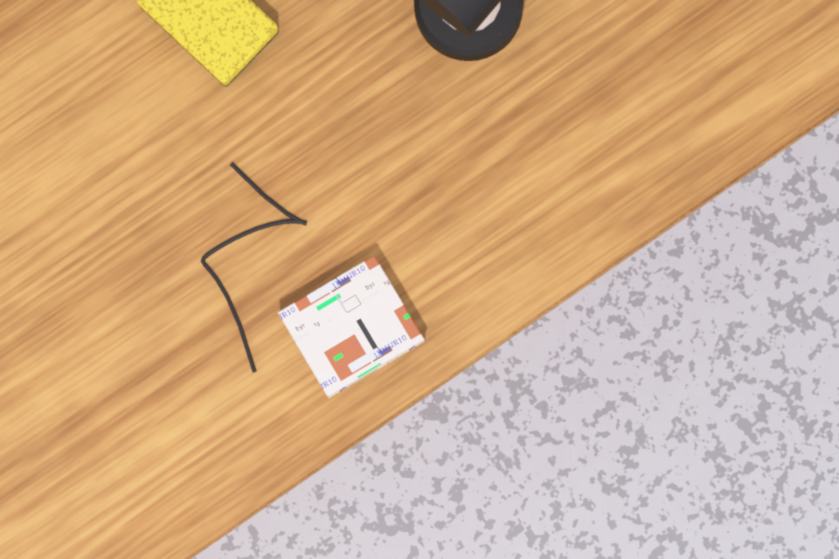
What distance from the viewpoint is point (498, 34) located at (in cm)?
254.1

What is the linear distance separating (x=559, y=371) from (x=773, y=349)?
0.207 metres

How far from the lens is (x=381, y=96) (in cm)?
257.4

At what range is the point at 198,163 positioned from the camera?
2572 mm

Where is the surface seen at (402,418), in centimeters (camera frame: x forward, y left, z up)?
(329.4, 1.6, -13.4)

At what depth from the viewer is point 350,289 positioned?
253.3cm

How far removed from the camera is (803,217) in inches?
130.07

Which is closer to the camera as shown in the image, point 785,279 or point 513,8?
point 513,8

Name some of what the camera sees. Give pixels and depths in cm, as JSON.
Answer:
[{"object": "sponge", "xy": [215, 31], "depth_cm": 255.5}]

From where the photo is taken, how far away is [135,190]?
2.571 meters

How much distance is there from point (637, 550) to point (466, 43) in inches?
34.41

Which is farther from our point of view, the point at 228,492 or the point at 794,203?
the point at 794,203

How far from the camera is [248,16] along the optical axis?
100.63 inches

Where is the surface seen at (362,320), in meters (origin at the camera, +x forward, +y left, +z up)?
(2.531, 0.042, -0.030)

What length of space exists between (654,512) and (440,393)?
0.235m

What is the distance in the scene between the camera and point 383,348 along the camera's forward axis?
8.296ft

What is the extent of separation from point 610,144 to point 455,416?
76.9cm
